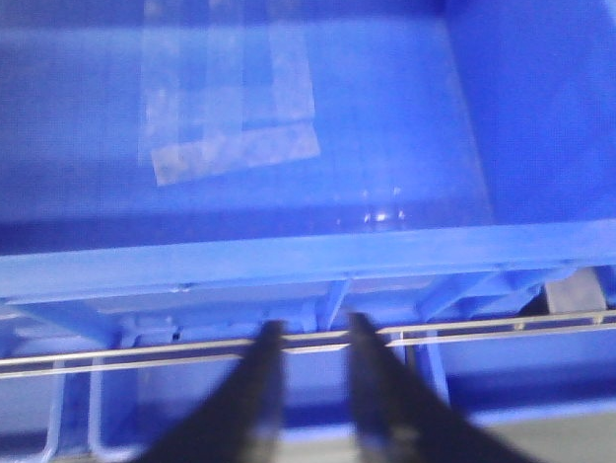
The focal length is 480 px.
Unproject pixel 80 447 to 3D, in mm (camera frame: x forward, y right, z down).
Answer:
(69, -32, 30)

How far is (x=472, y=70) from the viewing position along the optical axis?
0.361 m

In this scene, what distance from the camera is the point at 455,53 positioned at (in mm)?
385

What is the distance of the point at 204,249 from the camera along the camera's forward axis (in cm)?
17.2

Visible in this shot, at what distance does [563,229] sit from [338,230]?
6.74 inches

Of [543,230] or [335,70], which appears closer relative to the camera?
[543,230]

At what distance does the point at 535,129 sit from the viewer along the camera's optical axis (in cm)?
28.7

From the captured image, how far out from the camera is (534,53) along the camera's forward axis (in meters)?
0.281

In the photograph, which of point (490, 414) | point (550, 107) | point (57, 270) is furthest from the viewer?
point (550, 107)

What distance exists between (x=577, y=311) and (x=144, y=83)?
13.77 inches

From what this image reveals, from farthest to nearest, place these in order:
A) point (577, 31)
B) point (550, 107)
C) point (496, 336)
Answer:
point (496, 336) > point (550, 107) > point (577, 31)

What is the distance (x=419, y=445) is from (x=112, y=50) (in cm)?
39.8

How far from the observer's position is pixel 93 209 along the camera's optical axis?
33.2 cm

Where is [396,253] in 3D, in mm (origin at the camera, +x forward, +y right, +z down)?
(176, 32, 8)

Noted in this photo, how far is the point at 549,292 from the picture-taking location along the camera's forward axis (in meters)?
0.326

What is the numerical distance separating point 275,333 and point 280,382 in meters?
0.011

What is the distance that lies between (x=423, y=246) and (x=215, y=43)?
0.957ft

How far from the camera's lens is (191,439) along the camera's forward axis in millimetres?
77

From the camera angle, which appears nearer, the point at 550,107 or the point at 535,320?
the point at 550,107

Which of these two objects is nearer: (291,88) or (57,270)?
(57,270)

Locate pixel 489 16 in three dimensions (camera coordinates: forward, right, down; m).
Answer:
(0.328, 0.124, -0.147)

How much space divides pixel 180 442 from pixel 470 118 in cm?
34.9

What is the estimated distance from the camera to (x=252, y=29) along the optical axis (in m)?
0.399
